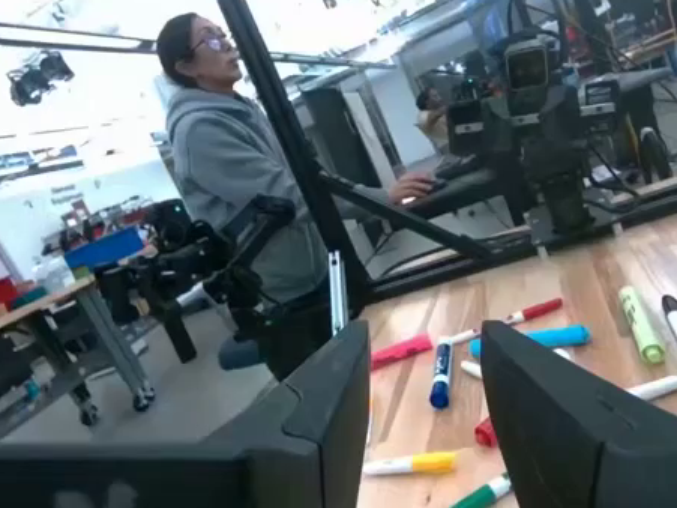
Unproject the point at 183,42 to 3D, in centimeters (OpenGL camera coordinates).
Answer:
(-36.9, 50.7, -120.3)

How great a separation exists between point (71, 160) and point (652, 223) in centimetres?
467.8

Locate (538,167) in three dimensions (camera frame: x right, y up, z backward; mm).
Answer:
(273, 118, -647)

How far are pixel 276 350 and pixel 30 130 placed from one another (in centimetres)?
429.7

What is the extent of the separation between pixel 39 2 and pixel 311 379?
183.03 inches

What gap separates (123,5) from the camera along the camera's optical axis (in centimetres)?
376.0

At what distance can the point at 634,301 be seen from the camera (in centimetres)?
45.1

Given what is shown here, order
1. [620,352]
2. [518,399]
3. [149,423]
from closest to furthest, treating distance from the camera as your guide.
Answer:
[518,399]
[620,352]
[149,423]

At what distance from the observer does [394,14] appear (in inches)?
162.85

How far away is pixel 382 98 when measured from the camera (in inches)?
170.67

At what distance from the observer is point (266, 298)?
95.3cm

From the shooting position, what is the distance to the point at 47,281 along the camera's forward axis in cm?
328.1

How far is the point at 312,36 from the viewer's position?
4.269 meters

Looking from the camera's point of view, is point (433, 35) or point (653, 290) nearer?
point (653, 290)

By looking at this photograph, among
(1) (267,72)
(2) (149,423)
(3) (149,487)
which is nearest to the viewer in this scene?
(3) (149,487)

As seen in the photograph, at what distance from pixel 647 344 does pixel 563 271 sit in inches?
9.42

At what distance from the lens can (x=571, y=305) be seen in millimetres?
522

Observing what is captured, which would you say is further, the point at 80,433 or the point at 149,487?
the point at 80,433

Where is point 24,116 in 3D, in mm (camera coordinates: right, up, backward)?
(-2590, 1140, -4250)

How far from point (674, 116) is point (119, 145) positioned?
449.0cm

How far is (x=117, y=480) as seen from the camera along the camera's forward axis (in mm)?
38

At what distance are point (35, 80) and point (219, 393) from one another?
3.096 m

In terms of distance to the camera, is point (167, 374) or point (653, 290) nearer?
point (653, 290)
